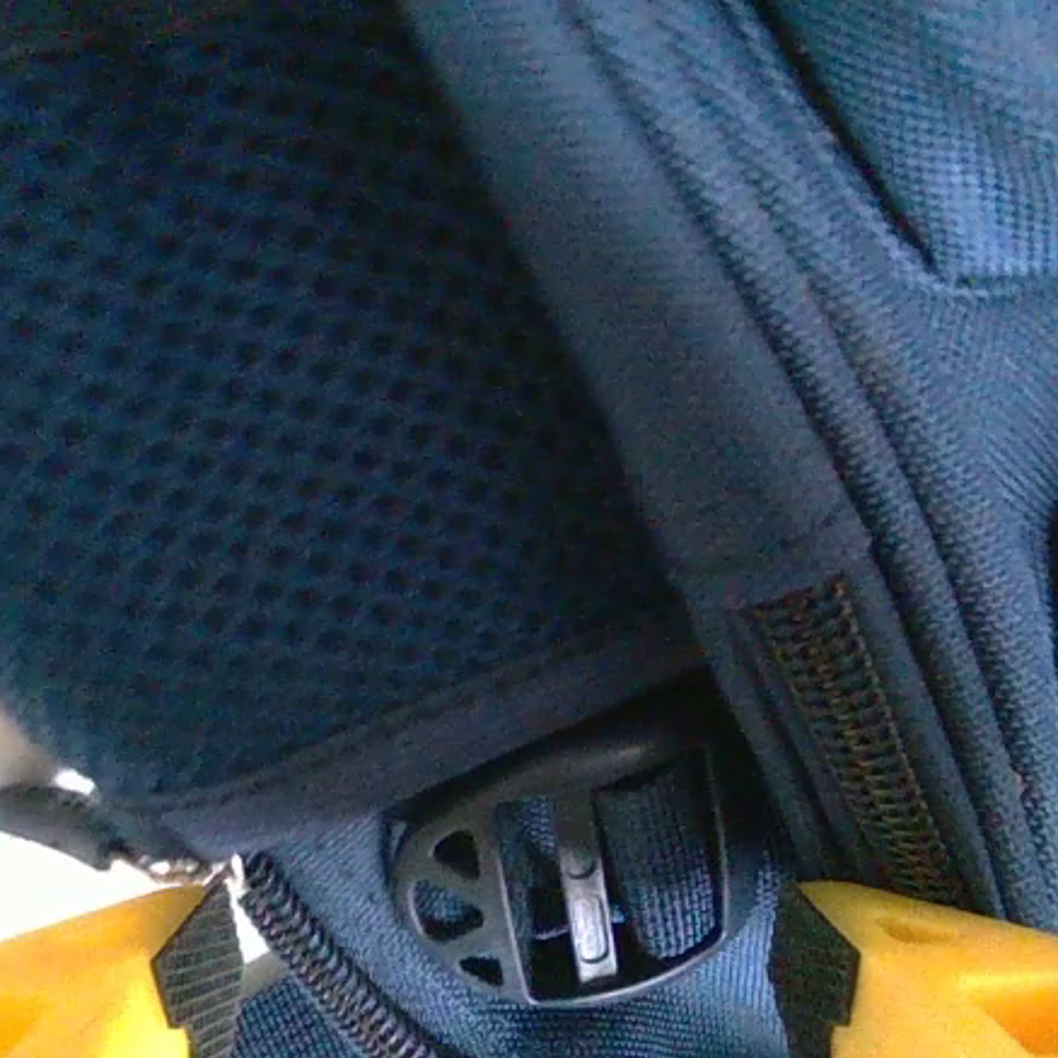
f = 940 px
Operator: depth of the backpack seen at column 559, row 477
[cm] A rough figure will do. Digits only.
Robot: 9
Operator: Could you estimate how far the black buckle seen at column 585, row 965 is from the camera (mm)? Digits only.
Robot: 98
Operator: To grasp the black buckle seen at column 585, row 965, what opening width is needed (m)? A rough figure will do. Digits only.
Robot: 0.04
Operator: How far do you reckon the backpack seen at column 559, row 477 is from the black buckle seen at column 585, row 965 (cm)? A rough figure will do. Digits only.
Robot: 5
